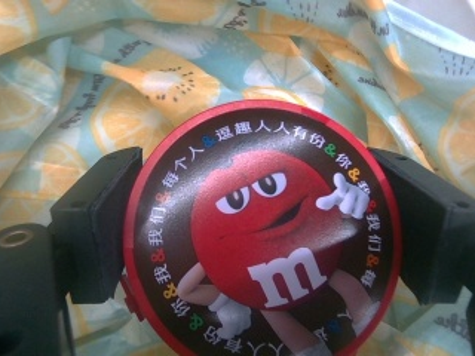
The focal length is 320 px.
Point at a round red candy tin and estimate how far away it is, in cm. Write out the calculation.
Position in the image: (261, 235)
Opposite edges: (125, 228), (398, 228)
Apparent span = 398 − 125 = 273 px
Actual span ≈ 7.0 cm
Depth = focal length × actual span / apparent span = 320 × 7.0 / 273 = 8.2 cm
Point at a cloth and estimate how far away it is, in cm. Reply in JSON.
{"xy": [85, 74], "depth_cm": 14.8}
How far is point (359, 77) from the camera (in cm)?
14.2
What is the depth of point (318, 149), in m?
0.084
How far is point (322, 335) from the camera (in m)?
0.079
